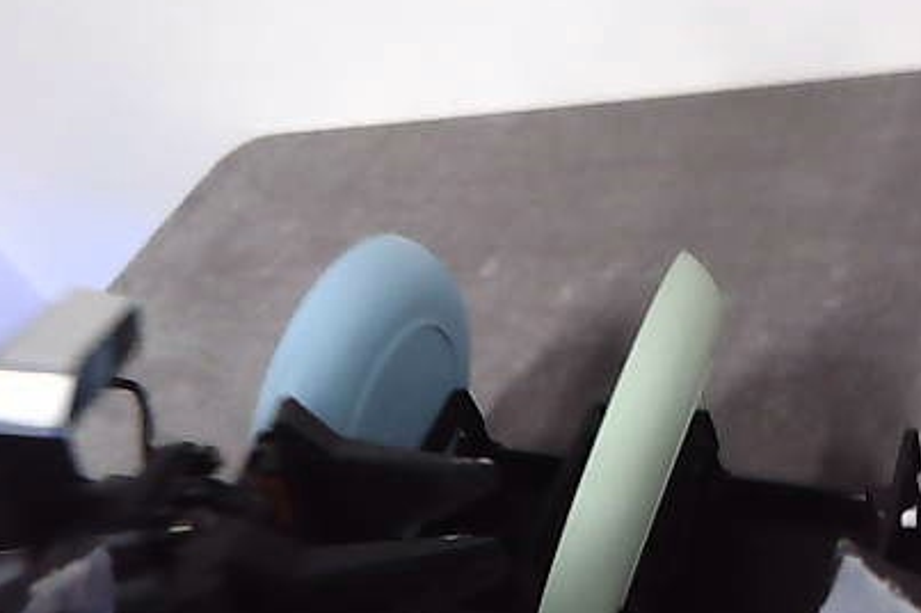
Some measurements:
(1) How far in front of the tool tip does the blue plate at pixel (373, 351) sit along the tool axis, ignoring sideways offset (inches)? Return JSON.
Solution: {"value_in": 13.2}
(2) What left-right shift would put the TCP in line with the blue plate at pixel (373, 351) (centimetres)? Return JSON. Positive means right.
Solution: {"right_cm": -4.6}
